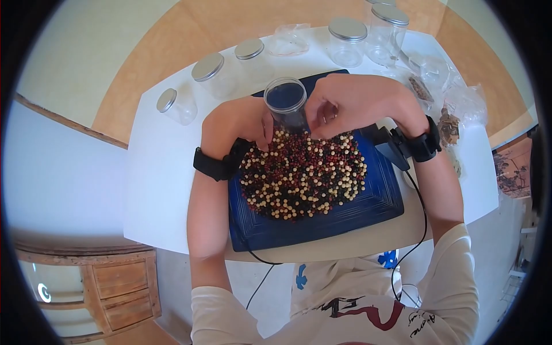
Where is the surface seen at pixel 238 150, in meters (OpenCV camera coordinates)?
(-0.054, -0.034, 0.266)

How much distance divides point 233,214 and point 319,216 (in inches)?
6.06

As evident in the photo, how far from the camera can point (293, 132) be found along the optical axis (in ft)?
1.049

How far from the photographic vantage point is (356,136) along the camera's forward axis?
291 mm

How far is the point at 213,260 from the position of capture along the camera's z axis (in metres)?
0.267

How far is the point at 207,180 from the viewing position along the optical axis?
0.772 ft

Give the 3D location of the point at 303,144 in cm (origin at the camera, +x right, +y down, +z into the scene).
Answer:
(5.2, -4.9, 30.9)

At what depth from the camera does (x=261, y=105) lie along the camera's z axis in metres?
0.257

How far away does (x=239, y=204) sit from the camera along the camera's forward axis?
32.1cm

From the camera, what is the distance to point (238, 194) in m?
0.325

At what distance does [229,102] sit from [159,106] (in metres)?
0.248

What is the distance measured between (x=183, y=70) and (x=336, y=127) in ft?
2.010

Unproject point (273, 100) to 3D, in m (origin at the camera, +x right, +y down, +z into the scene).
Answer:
(-0.001, -0.123, 0.286)

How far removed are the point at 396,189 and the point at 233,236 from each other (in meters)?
0.300

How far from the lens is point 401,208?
238 mm

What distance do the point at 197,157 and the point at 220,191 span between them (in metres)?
0.060

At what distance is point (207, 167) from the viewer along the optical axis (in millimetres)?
219

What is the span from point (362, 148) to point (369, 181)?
2.31 inches
